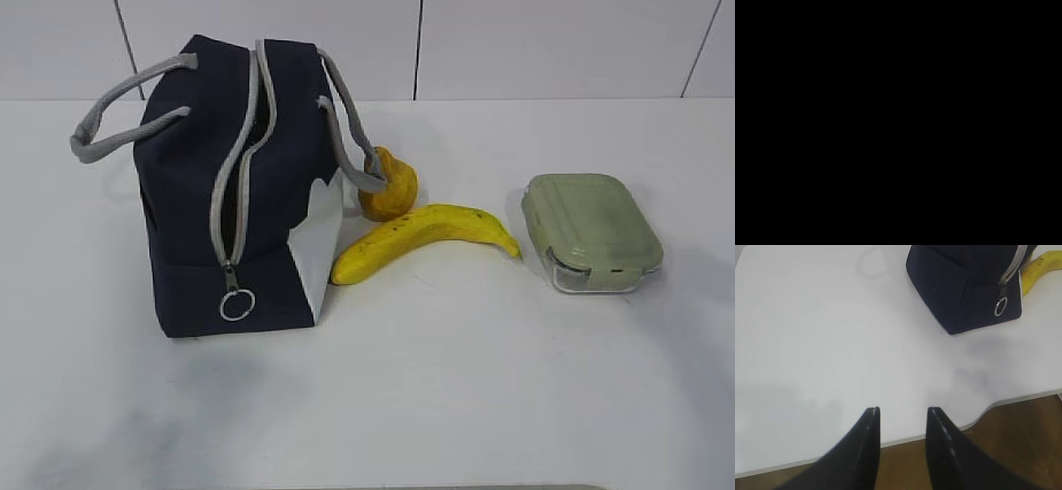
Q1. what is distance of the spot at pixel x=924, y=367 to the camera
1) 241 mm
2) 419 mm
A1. 2

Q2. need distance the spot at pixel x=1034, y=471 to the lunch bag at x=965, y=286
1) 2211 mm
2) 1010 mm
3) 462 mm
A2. 2

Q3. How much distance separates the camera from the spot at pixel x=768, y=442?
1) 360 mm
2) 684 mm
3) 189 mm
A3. 1

